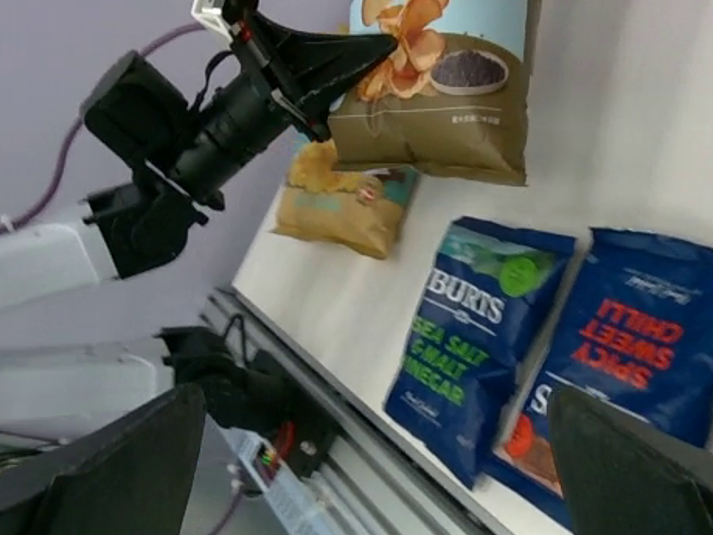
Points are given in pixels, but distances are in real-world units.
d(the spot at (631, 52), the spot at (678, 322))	25 cm
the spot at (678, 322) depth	35 cm
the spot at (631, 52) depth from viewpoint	49 cm
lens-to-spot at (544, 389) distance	40 cm
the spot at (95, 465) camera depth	9 cm
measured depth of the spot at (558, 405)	14 cm
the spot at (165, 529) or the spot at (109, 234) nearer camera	the spot at (165, 529)
